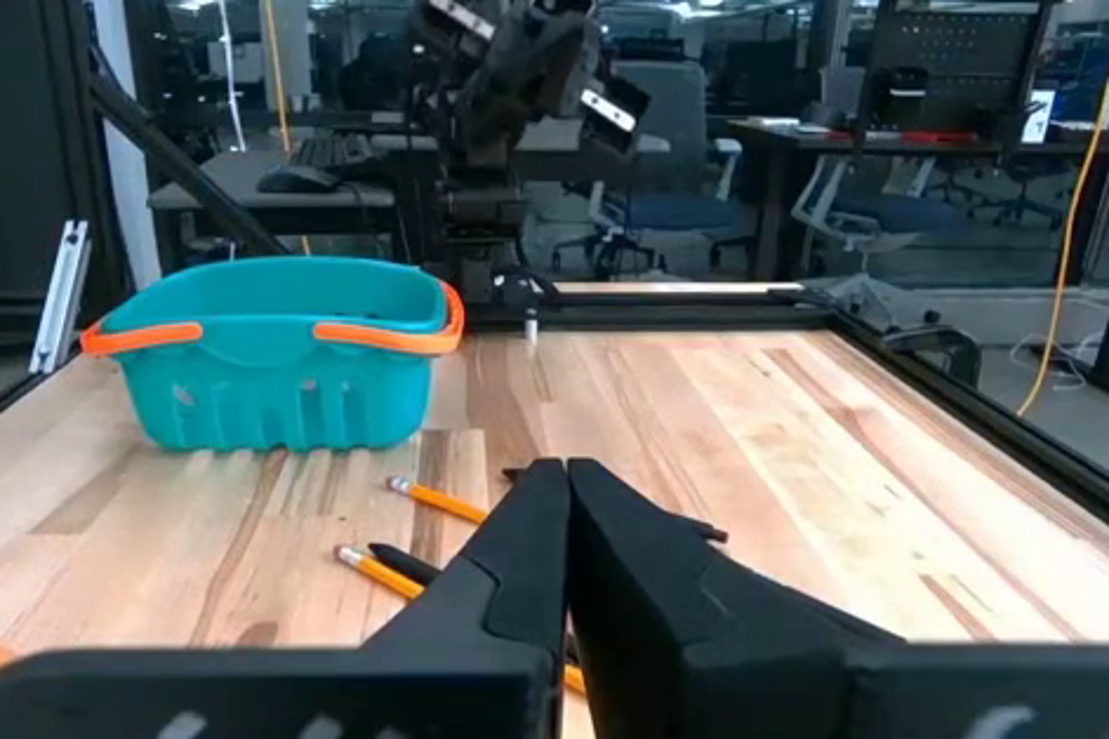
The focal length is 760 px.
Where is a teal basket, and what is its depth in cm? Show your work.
Position in the image: (274, 349)
Edges: (90, 353), (441, 353)
Apparent size = 441 - 90 = 351 px
Actual size: about 21.3 cm
Distance from the camera = focal length * actual size / apparent size = 760 * 21.3 / 351 = 46.1 cm
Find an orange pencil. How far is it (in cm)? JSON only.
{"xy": [347, 554], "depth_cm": 40.6}
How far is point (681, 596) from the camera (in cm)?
6.6
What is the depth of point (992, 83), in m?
2.123
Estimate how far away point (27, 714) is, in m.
0.035
